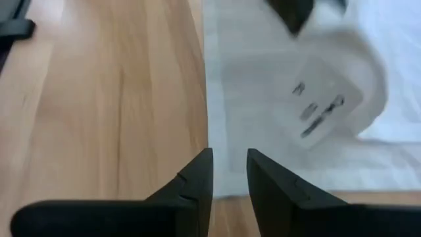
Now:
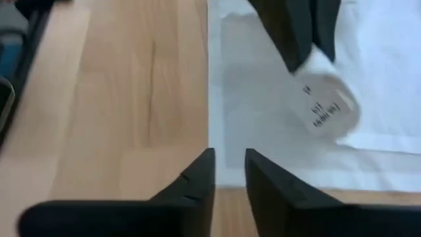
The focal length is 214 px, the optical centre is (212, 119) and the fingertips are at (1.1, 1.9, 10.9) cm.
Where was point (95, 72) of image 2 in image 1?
[54, 112]
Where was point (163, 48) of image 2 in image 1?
[133, 77]
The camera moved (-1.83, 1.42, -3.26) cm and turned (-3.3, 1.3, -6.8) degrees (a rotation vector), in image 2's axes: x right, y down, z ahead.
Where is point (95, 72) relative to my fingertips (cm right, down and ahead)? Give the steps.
Match in image 1: (54, 112)
Lens distortion: small
Corrected for the turn = (54, 112) rotated by (3.3, -1.3, 6.8) degrees = (48, 80)
Disparity in x = 48 - 95 = -47 px
Pixels from centre = 48 - 212 = -164 px
Depth = (focal length * move right - pixels from centre * move ahead) / disparity = (214 * (-1.83) - (-164) * (-3.26)) / (-47) = (-391.62 - 534.64) / (-47) = -926.26 / (-47) = 19.7 cm
Right of the camera = (x - centre x) * depth / focal length = (95 - 212) * 19.7 / 214 = -10.8 cm
Down from the camera = (y - centre y) * depth / focal length = (72 - 119) * 19.7 / 214 = -4.3 cm
From the fingertips = (right, down, depth) - fingertips = (-10.8, -4.3, 19.7) - (1.1, 1.9, 10.9) = (-11.9, -6.2, 8.8) cm
Between the fingers? no
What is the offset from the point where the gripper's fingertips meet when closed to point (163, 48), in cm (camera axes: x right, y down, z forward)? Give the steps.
Match in image 1: (133, 77)
Lens distortion: small
Corrected for the turn = (133, 77) rotated by (3.3, -1.3, 6.8) degrees = (133, 54)
Disparity in x = 133 - 163 = -30 px
Pixels from centre = 133 - 212 = -79 px
Depth = (focal length * move right - pixels from centre * move ahead) / disparity = (214 * (-1.83) - (-79) * (-3.26)) / (-30) = (-391.62 - 257.54) / (-30) = -649.16 / (-30) = 21.6 cm
Right of the camera = (x - centre x) * depth / focal length = (163 - 212) * 21.6 / 214 = -4.9 cm
Down from the camera = (y - centre y) * depth / focal length = (48 - 119) * 21.6 / 214 = -7.2 cm
From the fingertips = (right, down, depth) - fingertips = (-4.9, -7.2, 21.6) - (1.1, 1.9, 10.9) = (-6.0, -9.1, 10.7) cm
Between the fingers? no
